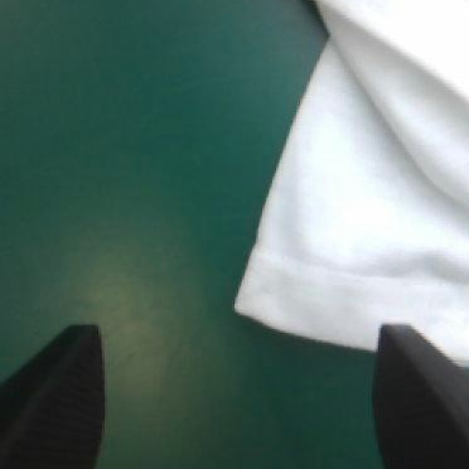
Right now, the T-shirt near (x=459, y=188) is 3.1 in from the gripper tips.
